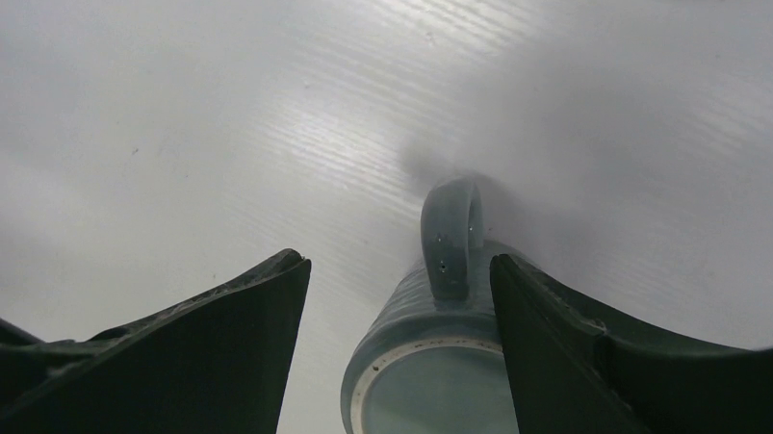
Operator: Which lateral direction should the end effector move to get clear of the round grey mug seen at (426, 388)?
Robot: Left.
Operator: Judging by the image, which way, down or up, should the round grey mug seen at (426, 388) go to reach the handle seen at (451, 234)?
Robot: Up.
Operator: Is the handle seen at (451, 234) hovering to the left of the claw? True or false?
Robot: False.
